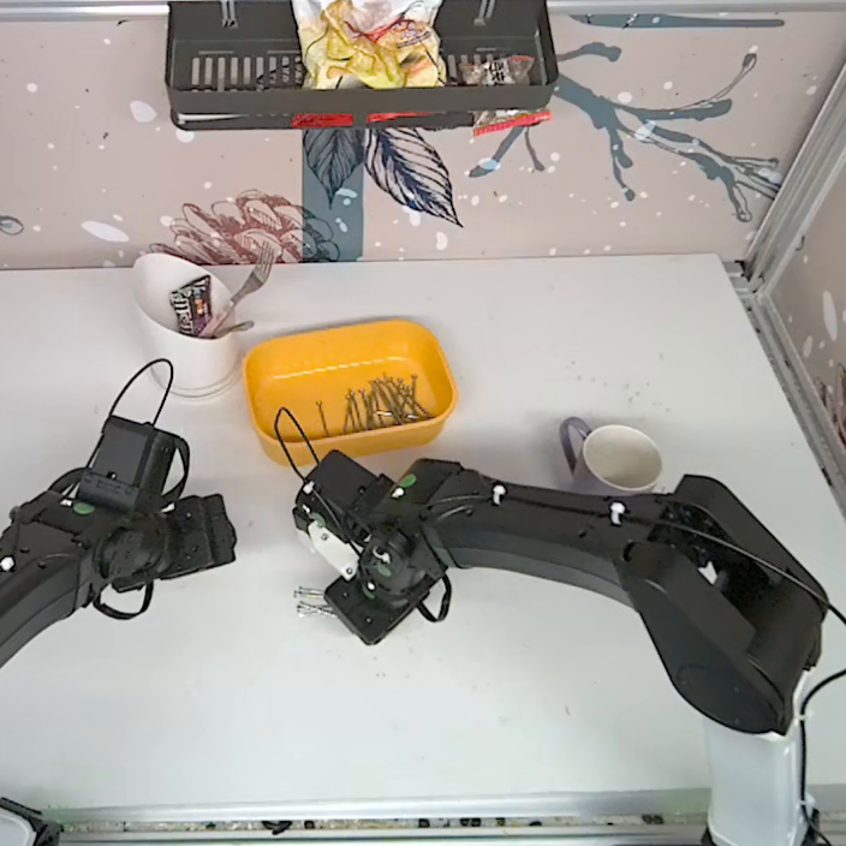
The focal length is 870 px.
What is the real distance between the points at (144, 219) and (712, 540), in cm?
89.5
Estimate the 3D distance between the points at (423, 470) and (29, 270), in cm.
76.1
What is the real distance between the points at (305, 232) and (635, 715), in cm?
72.4
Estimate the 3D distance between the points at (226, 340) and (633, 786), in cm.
62.0
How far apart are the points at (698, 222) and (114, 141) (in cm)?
81.8
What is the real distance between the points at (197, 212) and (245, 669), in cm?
61.7
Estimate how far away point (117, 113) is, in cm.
110.5
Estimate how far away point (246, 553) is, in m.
0.976
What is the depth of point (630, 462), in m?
0.939
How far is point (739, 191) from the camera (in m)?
1.214
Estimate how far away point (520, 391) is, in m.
1.100
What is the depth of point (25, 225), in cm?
122.9
